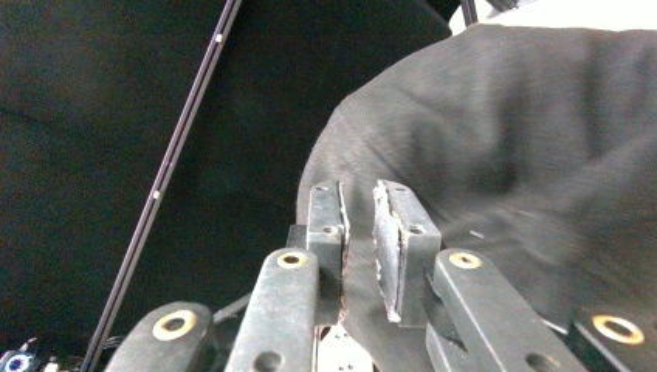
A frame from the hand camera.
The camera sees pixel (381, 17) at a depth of 125.5 cm.
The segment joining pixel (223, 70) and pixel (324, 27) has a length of 38.7 cm.
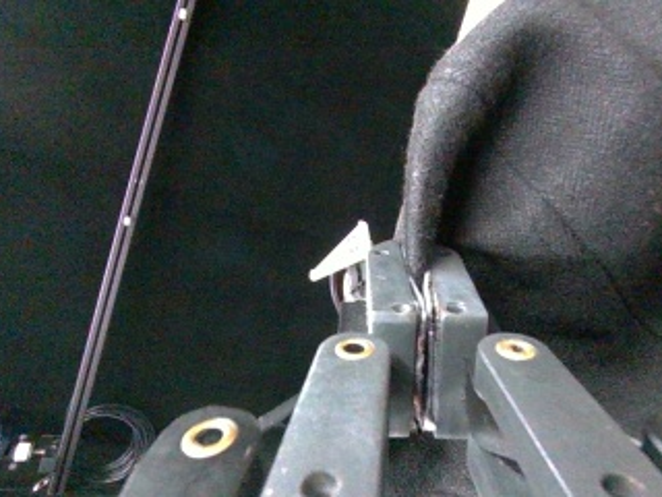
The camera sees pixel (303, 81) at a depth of 129.8 cm.
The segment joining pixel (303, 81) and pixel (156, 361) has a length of 91.5 cm.
